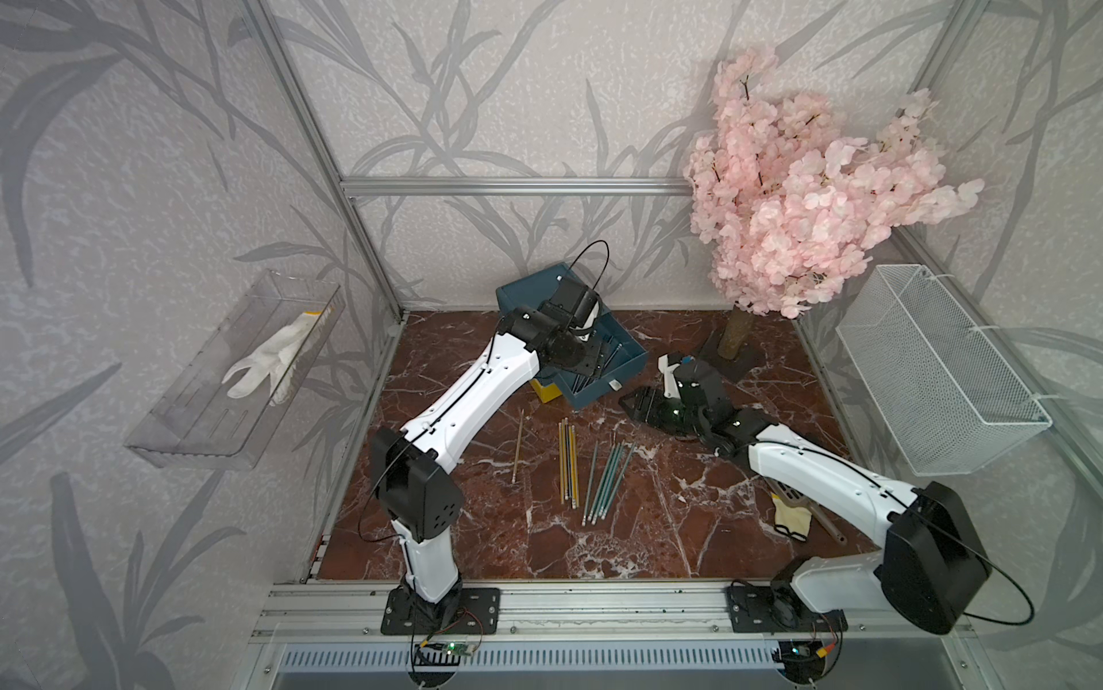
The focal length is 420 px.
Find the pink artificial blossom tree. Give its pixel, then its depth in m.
(787, 208), 0.627 m
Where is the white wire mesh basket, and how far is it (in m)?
(949, 412), 0.629 m
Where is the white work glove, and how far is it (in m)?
(279, 360), 0.649 m
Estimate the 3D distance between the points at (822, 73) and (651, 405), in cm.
71.8
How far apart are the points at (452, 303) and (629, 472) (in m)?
0.723
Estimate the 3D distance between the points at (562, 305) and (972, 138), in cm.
77.7
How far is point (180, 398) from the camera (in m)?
0.599
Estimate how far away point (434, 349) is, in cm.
114.0
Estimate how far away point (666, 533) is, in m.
0.838
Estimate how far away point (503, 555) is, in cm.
81.5
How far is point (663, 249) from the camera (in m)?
1.128
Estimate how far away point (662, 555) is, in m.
0.815
